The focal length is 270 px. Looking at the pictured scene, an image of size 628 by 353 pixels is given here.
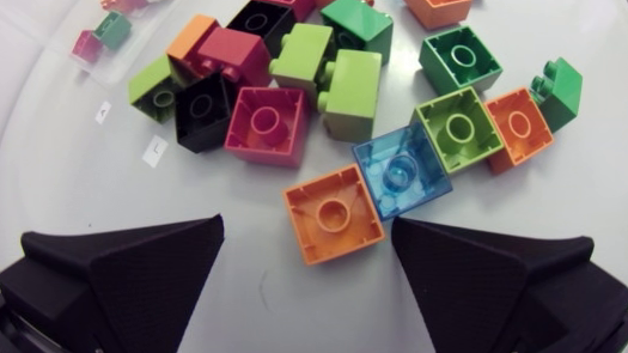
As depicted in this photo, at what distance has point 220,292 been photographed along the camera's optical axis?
0.406ft

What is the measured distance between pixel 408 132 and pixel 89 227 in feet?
0.714

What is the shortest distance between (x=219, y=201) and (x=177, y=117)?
0.049 m

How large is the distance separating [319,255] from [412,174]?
0.051m

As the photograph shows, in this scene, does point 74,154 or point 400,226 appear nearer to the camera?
point 400,226

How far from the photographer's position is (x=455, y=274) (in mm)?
64

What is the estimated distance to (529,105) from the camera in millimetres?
98

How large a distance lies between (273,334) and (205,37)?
160 mm

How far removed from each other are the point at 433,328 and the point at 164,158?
0.161 meters

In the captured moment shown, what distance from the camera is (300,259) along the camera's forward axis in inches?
4.80

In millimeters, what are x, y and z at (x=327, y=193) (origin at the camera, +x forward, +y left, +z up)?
(114, -6, -7)

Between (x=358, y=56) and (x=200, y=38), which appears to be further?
(x=200, y=38)

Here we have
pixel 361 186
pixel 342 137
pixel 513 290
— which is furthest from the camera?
pixel 342 137

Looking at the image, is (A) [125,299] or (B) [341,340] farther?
(B) [341,340]

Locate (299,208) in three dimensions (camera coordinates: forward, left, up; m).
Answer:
(0.114, 0.006, -0.014)

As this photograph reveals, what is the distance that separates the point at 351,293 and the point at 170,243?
0.082 meters

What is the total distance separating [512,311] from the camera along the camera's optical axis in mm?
40

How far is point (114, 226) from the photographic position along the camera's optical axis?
0.470ft

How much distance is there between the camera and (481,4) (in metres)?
0.136

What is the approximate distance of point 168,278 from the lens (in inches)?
2.52

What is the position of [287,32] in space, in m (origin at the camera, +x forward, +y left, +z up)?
(0.137, 0.015, 0.081)

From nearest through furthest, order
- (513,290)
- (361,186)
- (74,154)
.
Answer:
(513,290) < (361,186) < (74,154)

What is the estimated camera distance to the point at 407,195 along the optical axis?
0.382 feet
